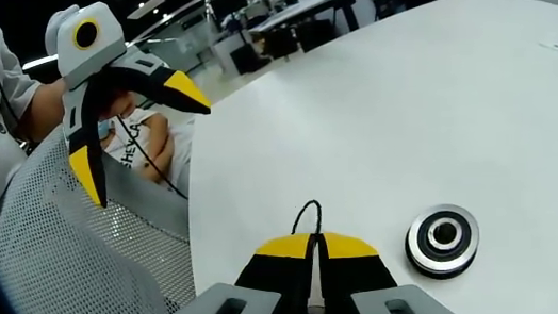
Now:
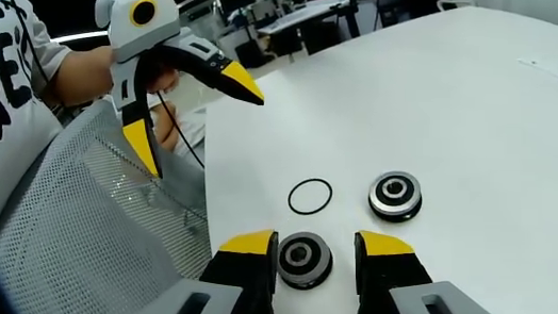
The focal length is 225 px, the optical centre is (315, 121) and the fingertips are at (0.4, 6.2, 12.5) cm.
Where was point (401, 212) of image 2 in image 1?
[453, 269]
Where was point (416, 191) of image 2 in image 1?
[474, 235]
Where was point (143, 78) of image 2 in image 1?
[93, 104]
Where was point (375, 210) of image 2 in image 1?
[415, 264]
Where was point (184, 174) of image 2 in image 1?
[158, 202]
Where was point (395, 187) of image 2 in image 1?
[445, 232]
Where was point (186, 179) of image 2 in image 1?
[163, 208]
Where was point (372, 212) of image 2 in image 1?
[408, 263]
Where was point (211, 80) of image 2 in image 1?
[158, 95]
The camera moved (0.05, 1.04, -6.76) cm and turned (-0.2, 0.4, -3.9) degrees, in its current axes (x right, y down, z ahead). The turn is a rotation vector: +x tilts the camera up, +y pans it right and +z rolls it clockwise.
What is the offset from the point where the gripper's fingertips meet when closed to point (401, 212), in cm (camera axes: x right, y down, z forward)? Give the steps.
Same point in image 1: (453, 269)
Lens distortion: too large to triangulate
Depth ≈ 14.8 cm
Right of the camera ≈ 6.4 cm
Down from the camera ≈ 6.7 cm
From the fingertips = (right, down, depth) − fingertips = (6.4, 6.7, 14.8) − (0.4, 6.2, 12.5) = (6.0, 0.5, 2.3) cm
Would the fingertips close on that exact spot? no
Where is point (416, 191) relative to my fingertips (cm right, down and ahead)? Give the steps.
Same point in image 1: (474, 235)
Lens distortion: too large to triangulate
Depth ≈ 15.5 cm
Right of the camera ≈ 7.8 cm
Down from the camera ≈ 5.3 cm
From the fingertips = (right, down, depth) − fingertips = (7.8, 5.3, 15.5) − (0.4, 6.2, 12.5) = (7.4, -0.9, 3.0) cm
Would the fingertips close on that exact spot? no
